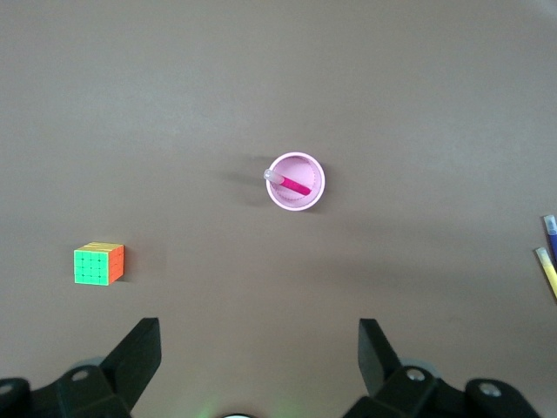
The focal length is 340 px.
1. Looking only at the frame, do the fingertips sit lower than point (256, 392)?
no
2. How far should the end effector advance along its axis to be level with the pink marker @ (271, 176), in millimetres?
350 millimetres
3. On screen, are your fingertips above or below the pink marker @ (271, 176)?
below
